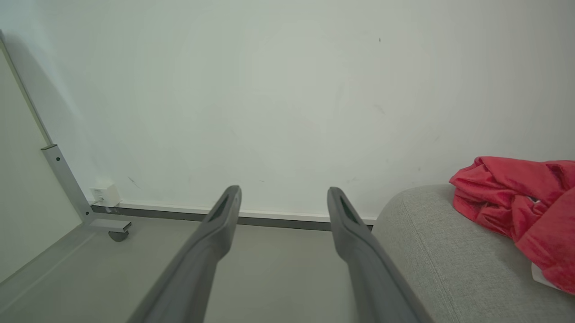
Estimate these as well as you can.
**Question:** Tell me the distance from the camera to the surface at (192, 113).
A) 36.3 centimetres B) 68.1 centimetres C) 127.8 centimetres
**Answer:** B)

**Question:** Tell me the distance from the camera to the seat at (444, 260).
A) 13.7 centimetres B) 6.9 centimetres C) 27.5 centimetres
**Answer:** C)

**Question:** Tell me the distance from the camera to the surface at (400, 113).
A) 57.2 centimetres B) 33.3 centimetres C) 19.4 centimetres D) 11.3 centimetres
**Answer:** A)

